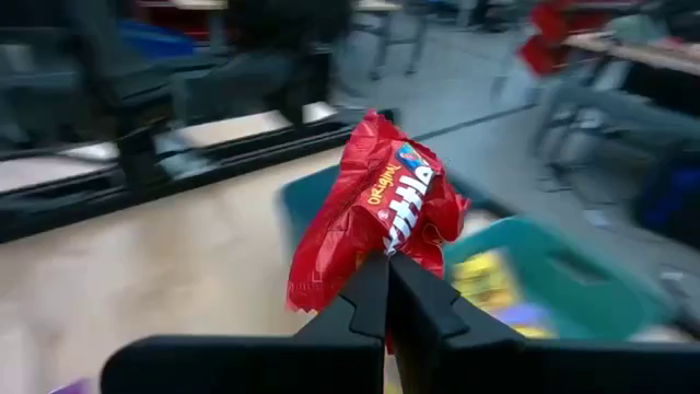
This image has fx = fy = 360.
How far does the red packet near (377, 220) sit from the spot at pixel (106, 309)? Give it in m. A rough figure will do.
0.33
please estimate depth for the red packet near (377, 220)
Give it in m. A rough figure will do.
0.10
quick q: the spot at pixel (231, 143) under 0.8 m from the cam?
yes
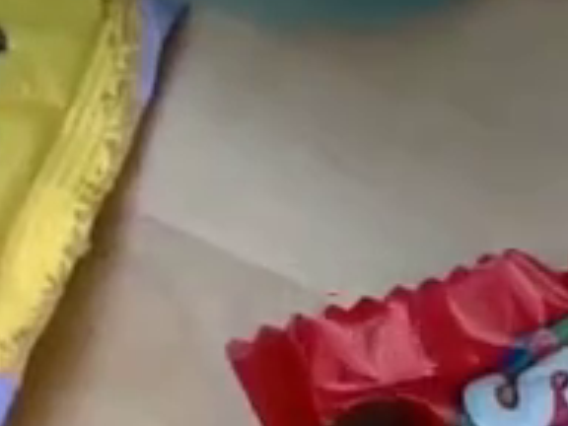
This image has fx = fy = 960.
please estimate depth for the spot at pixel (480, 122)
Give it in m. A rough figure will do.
0.09
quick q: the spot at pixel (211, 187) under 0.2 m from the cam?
yes
